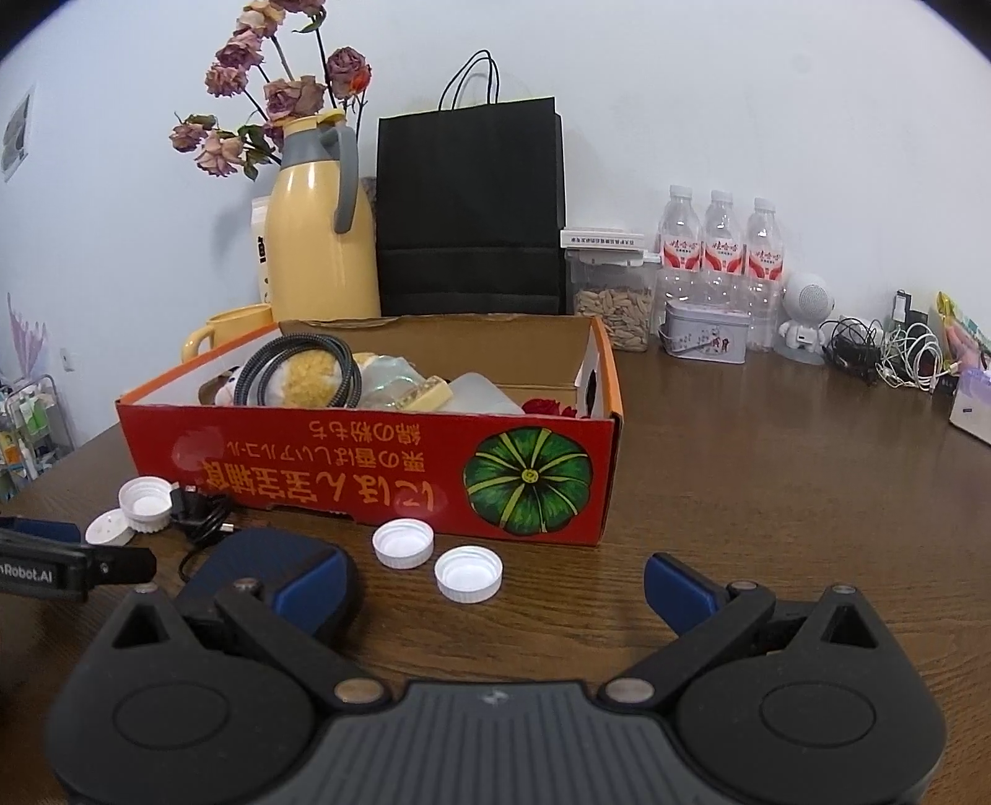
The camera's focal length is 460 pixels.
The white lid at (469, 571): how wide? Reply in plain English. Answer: I'd estimate 2.9 cm.
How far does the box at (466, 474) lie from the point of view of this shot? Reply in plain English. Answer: Its depth is about 21.3 cm.
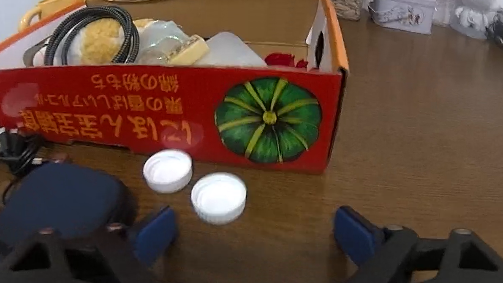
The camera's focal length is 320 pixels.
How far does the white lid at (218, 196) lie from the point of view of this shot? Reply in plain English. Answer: Its depth is about 16.7 cm.
